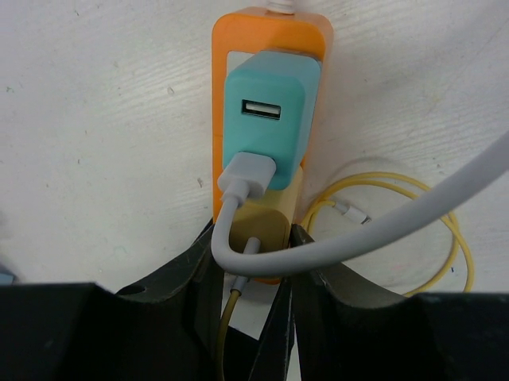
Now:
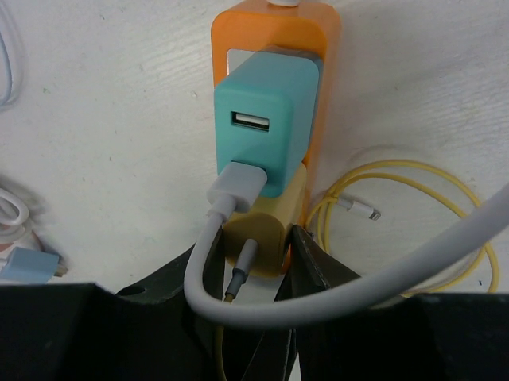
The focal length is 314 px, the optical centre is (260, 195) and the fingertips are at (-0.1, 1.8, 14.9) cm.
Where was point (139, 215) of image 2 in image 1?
[109, 223]
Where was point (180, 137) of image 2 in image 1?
[155, 135]
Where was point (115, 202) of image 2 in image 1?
[82, 210]
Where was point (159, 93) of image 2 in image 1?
[134, 90]
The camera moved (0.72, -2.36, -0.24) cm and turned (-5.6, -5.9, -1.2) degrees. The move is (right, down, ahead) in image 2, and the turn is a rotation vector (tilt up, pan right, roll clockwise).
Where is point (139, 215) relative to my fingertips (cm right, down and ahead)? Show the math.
In image 1: (109, 223)
Lens distortion: small
With the camera's turn undone = (109, 223) rotated by (5.6, 5.9, 1.2) degrees = (147, 189)
Shift in y = 189 - 215 = -26 px
Pixels from centre = 189 - 195 = -6 px
Depth = (focal length · move down - pixels from centre · move ahead) / shift = (314 · (-2.36) - (-6) · (-0.24)) / (-26) = (-741.04 - 1.44) / (-26) = -742.48 / (-26) = 28.6 cm
Right of the camera = (x - centre x) · depth / focal length = (139 - 260) · 28.6 / 314 = -11.0 cm
Down from the camera = (y - centre y) · depth / focal length = (215 - 195) · 28.6 / 314 = 1.8 cm
Offset = (right, down, depth) - fingertips = (-11.0, 1.8, 28.6) - (-0.1, 1.8, 14.9) = (-10.9, 0.0, 13.7) cm
Would the fingertips close on that exact spot? no
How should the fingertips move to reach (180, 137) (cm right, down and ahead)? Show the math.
In image 1: (155, 135)
Lens distortion: small
With the camera's turn undone = (155, 135) rotated by (5.6, 5.9, 1.2) degrees = (189, 103)
Shift in y = 103 - 137 = -34 px
Pixels from centre = 103 - 195 = -92 px
Depth = (focal length · move down - pixels from centre · move ahead) / shift = (314 · (-2.36) - (-92) · (-0.24)) / (-34) = (-741.04 - 22.08) / (-34) = -763.12 / (-34) = 22.4 cm
Right of the camera = (x - centre x) · depth / focal length = (180 - 260) · 22.4 / 314 = -5.7 cm
Down from the camera = (y - centre y) · depth / focal length = (137 - 195) · 22.4 / 314 = -4.1 cm
Offset = (right, down, depth) - fingertips = (-5.7, -4.1, 22.4) - (-0.1, 1.8, 14.9) = (-5.6, -5.9, 7.5) cm
Would the fingertips close on that exact spot? no
